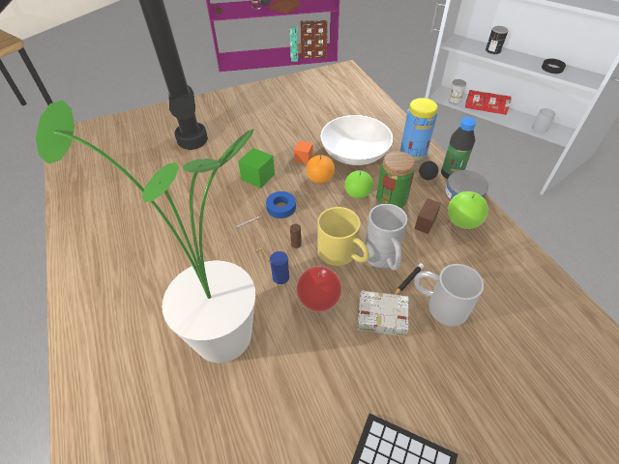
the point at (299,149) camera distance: 0.98 m
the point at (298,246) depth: 0.83 m
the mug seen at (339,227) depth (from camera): 0.84 m
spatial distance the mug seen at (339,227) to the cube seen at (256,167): 0.23 m
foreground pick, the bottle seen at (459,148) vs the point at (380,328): the point at (380,328)
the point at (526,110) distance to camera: 2.24 m
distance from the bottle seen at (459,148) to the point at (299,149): 0.36 m
